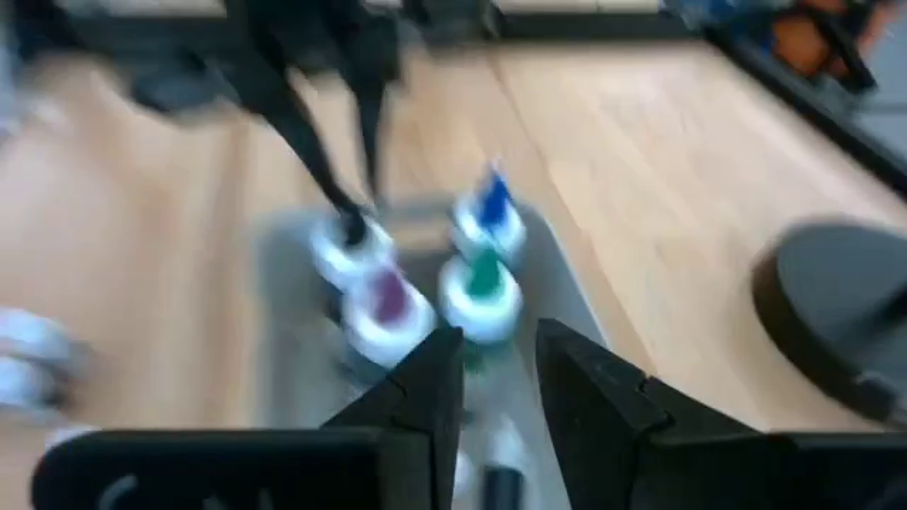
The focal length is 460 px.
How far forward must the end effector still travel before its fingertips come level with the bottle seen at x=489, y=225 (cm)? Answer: The bottle seen at x=489, y=225 lies ahead of the gripper tips, along the gripper axis, by 8.3cm.
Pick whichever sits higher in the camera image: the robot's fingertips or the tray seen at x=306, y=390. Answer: The robot's fingertips are higher in the camera image.
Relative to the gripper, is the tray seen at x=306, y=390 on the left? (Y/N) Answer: Y
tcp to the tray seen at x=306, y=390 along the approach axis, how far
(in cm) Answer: In the gripper's forward direction, the gap from the tips to the tray seen at x=306, y=390 measures 10.0cm.
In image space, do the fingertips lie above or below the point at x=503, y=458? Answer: The fingertips appear above the point at x=503, y=458 in the picture.
